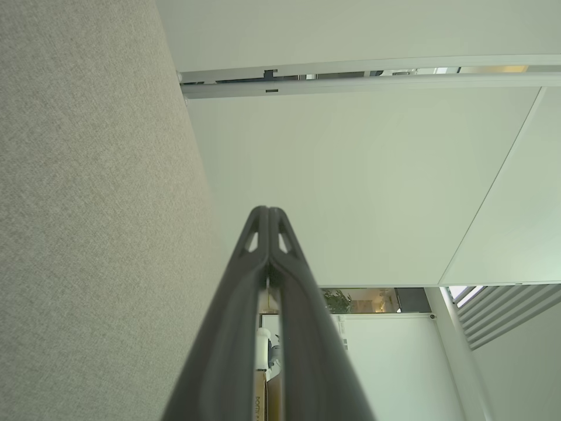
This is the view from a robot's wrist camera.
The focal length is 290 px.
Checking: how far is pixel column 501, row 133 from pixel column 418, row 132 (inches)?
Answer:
9.2 in
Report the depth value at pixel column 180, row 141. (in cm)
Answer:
36.5 cm
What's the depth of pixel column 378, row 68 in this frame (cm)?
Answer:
73.3 cm
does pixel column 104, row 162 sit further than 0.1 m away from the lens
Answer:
yes
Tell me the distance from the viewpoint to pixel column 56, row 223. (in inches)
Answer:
6.6 in
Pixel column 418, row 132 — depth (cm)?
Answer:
85.9 cm
